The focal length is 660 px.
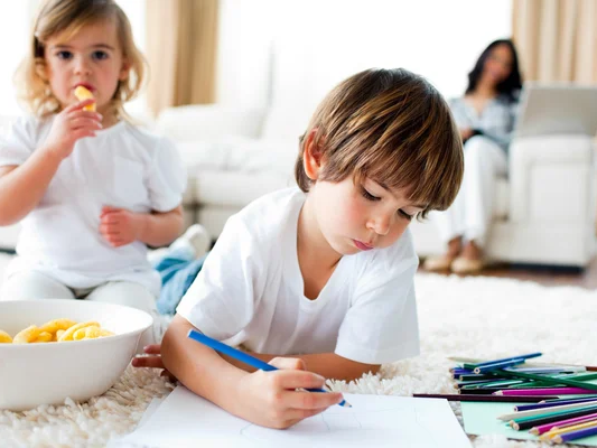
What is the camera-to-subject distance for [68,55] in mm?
1175

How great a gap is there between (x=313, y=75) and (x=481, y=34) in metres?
1.12

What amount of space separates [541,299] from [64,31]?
1.31 meters

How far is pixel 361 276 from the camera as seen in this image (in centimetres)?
93

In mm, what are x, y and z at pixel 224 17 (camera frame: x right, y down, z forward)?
(-518, -1448, 4623)

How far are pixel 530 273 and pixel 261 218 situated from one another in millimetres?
1789

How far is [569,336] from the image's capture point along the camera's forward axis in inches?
50.9

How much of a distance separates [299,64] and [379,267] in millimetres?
3781

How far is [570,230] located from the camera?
8.23 feet

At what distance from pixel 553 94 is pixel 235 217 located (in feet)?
6.61

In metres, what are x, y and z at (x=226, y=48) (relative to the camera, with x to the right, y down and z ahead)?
(-0.50, -1.23, 4.64)

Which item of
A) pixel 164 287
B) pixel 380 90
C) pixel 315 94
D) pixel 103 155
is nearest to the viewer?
pixel 380 90

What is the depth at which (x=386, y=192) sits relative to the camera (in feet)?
2.55

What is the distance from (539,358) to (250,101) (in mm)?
3777

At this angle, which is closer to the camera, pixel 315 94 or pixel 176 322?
pixel 176 322

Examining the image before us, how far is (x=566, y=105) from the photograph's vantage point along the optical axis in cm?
258

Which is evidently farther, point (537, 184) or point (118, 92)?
point (537, 184)

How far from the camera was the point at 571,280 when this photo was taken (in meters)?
2.29

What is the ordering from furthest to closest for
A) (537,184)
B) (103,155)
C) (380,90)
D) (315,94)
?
(315,94) → (537,184) → (103,155) → (380,90)

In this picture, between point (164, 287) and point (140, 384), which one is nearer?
point (140, 384)

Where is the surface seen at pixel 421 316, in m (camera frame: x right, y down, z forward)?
(0.28, 0.21, 1.49)

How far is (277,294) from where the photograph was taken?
3.07 ft

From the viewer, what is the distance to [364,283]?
921 millimetres
